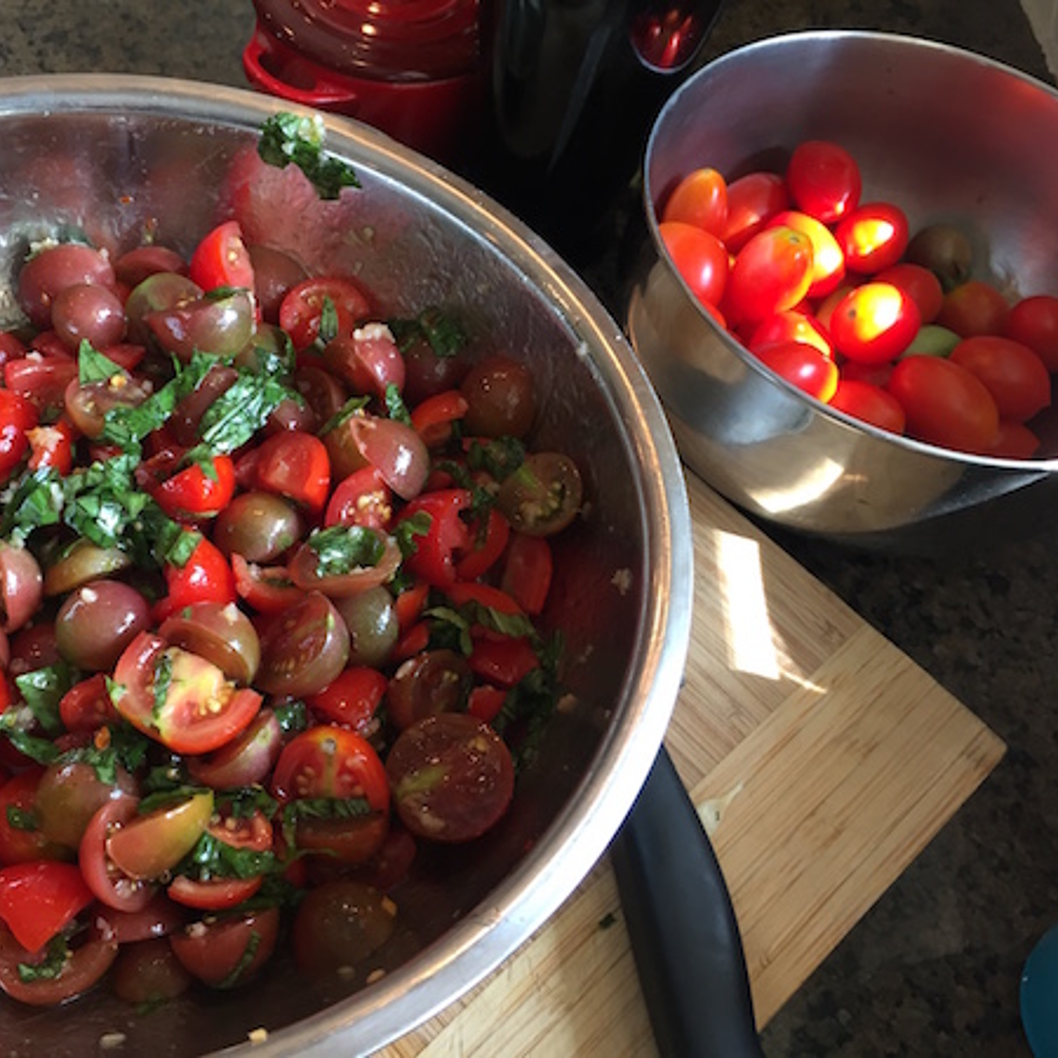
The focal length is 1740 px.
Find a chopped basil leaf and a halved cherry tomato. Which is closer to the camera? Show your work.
Chopped basil leaf: pixel (304, 151), depth ≈ 42.2 cm
Halved cherry tomato: pixel (179, 697), depth ≈ 36.9 cm
Depths: 36.9 < 42.2
Answer: halved cherry tomato
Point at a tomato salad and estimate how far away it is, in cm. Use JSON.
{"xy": [165, 617], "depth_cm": 38.8}
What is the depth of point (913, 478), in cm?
41.2
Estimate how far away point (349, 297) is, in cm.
44.5
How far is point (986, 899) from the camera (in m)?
0.431
